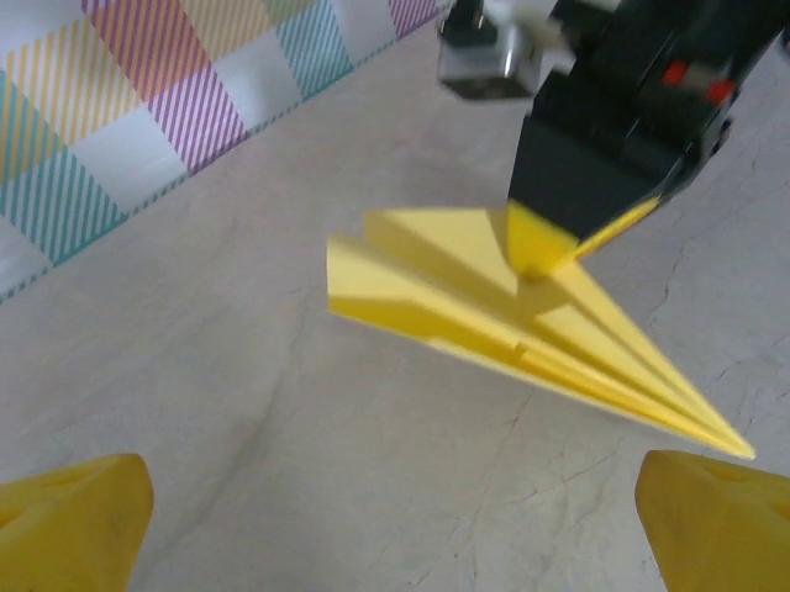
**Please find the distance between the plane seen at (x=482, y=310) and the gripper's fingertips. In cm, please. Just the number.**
13.5

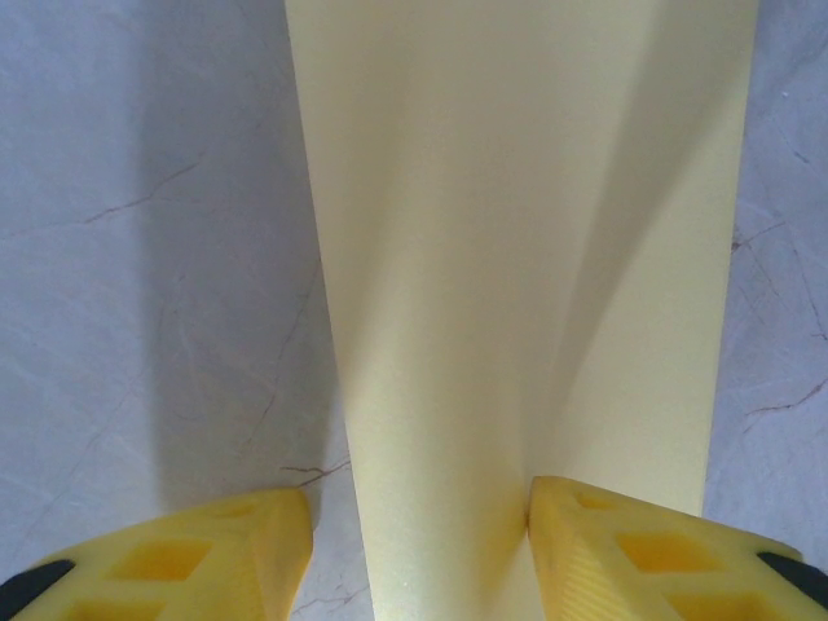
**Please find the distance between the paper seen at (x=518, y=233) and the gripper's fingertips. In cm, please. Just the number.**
5.3

